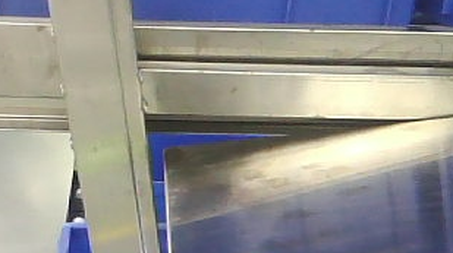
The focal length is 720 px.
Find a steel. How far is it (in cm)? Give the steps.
Location: (181, 91)
Edges: (382, 119), (383, 69)
Size in pixels = √((383 - 382)² + (119 - 69)²) = 50 px
True size ≈ 4.3 cm
Depth = focal length · true size / size in pixels = 720 · 4.3 / 50 = 61.9 cm
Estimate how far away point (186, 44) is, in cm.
64.8
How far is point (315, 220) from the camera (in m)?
0.494
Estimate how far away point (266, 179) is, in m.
0.558
